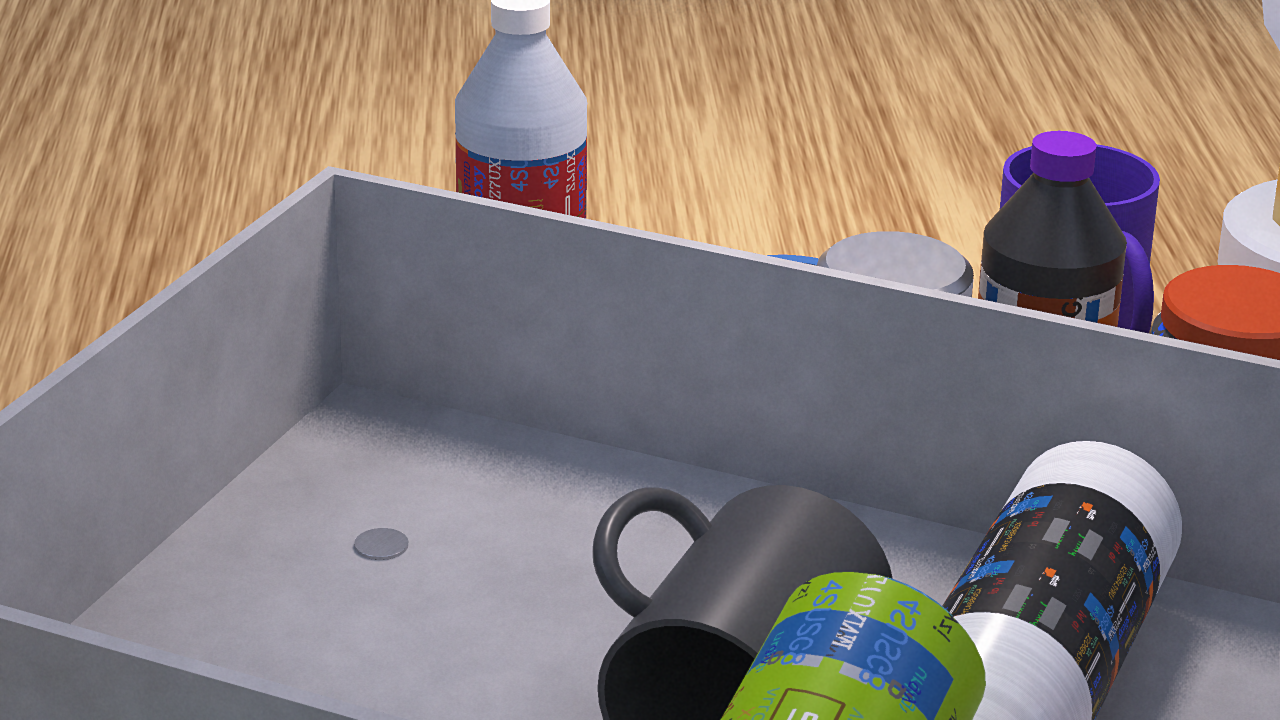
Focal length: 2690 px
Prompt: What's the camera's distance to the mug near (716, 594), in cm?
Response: 105 cm

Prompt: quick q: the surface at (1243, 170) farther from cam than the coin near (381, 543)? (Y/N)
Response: Y

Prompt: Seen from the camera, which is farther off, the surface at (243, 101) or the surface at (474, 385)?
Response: The surface at (243, 101)

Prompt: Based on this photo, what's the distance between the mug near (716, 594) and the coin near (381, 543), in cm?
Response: 24 cm

